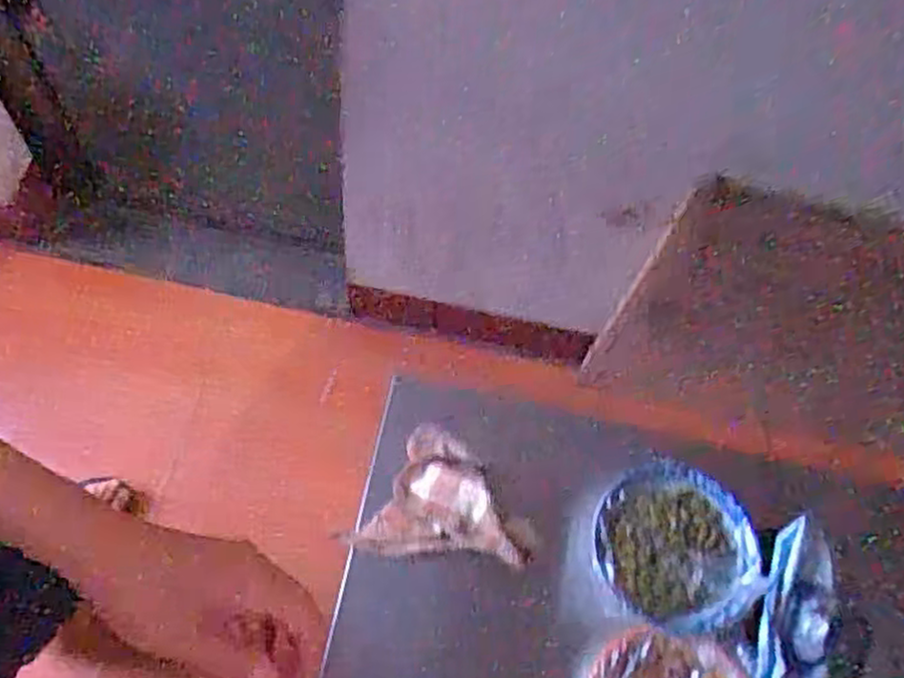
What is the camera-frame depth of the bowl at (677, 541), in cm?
92.2
